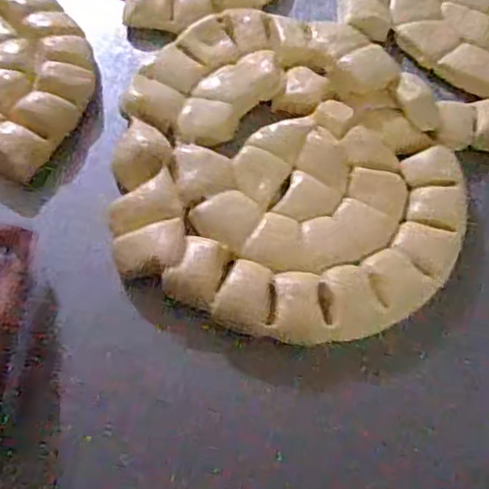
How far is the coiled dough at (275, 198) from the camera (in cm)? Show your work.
Opposite edges: (112, 175), (463, 175)
True size ≈ 28.3 cm
Size in the image = 463 − 112 = 351 px
Focal length ≈ 630 px
Depth = focal length × true size ÷ size in the image = 630 × 28.3 ÷ 351 = 50.8 cm
